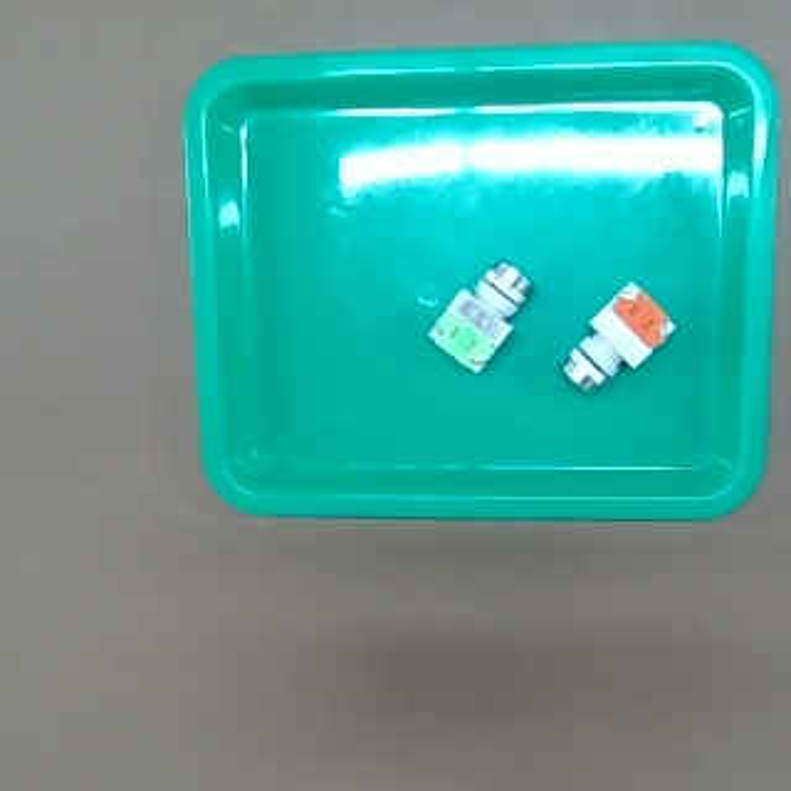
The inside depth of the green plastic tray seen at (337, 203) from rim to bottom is 2.8cm.
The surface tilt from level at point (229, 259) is 61 degrees.
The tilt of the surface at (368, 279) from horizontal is 0 degrees.
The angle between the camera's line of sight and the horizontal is 79 degrees.
